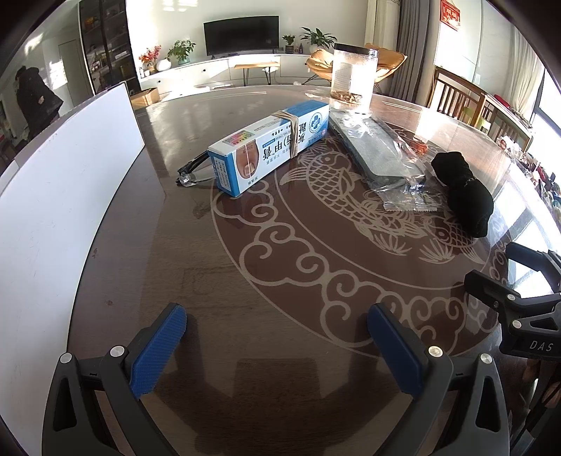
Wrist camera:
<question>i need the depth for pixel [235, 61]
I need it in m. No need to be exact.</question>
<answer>1.72 meters</answer>
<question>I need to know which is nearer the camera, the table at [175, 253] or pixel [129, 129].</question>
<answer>the table at [175, 253]</answer>
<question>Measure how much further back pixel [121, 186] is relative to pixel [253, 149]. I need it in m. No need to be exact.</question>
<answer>0.04 meters</answer>
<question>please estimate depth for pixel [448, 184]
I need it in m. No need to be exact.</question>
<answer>0.17 meters</answer>
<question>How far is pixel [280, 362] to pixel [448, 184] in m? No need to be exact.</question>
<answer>0.23 meters</answer>
